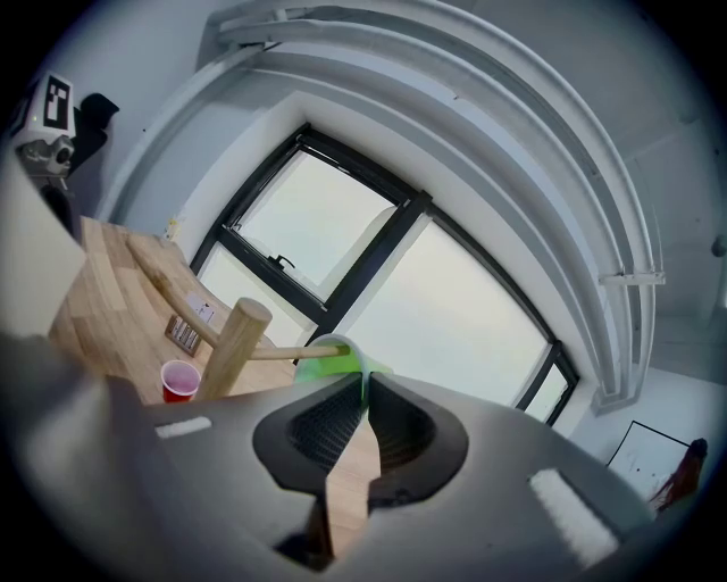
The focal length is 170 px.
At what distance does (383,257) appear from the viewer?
87.4 centimetres

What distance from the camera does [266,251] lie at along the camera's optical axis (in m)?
0.956

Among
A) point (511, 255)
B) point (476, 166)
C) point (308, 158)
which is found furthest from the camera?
point (308, 158)

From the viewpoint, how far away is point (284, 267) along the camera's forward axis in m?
0.956

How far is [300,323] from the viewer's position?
36.62 inches

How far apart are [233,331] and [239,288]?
108.8 cm

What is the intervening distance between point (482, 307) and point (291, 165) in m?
1.592

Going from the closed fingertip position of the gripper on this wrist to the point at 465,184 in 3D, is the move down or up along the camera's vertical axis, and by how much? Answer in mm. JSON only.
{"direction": "up", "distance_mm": 526}

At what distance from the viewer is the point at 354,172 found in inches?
35.35

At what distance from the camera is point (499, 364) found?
3.377 ft

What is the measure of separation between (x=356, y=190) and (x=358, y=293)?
629mm

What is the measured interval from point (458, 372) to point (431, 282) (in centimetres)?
64.3

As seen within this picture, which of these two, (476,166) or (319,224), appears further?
(319,224)

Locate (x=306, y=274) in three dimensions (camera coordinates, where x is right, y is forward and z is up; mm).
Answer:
(-352, 969, 79)

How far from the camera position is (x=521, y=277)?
87.7cm

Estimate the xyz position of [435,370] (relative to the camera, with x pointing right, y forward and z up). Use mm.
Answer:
(445, 1000, -527)

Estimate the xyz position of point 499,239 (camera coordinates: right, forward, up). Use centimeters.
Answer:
(72.4, 78.2, 26.7)

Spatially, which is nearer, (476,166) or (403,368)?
(476,166)

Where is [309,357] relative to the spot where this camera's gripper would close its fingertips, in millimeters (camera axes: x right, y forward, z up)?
(-37, 18, -1)

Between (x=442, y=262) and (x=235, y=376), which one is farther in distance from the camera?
(x=442, y=262)

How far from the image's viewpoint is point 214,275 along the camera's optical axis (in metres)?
0.897

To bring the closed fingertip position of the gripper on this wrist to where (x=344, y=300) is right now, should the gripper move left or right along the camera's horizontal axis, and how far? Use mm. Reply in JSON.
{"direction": "left", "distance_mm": 103}

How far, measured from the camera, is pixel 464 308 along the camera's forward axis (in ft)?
3.321

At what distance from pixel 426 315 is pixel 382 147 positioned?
3.240 feet

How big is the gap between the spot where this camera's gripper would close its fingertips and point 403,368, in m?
1.017

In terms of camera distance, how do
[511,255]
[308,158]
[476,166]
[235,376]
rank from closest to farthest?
[235,376]
[476,166]
[511,255]
[308,158]

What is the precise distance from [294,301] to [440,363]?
0.961 metres
